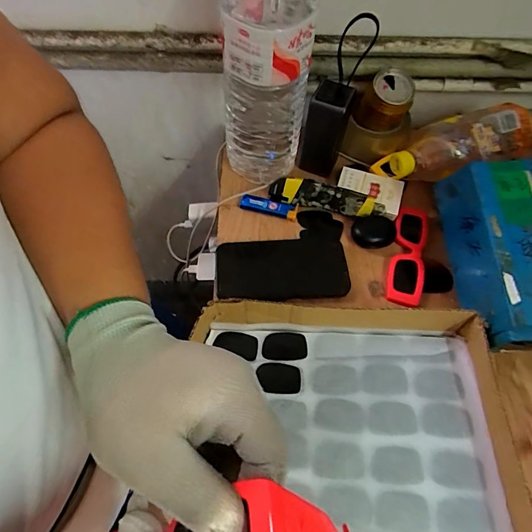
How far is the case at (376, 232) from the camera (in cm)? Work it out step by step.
Edges: (350, 232), (396, 232)
Actual size across the view ~ 6.1 cm
Apparent size = 396 - 350 = 46 px
Focal length ~ 390 px
Distance from the camera = focal length * actual size / apparent size = 390 * 6.1 / 46 = 51.7 cm
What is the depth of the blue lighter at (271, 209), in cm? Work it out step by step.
Edges: (240, 200), (296, 213)
Actual size across the view ~ 8.2 cm
Apparent size = sqrt((296 - 240)**2 + (213 - 200)**2) = 57 px
Distance from the camera = focal length * actual size / apparent size = 390 * 8.2 / 57 = 56.1 cm
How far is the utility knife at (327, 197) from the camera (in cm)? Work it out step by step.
Edges: (269, 187), (385, 207)
Actual size across the view ~ 16.4 cm
Apparent size = sqrt((385 - 269)**2 + (207 - 187)**2) = 118 px
Distance from the camera = focal length * actual size / apparent size = 390 * 16.4 / 118 = 54.2 cm
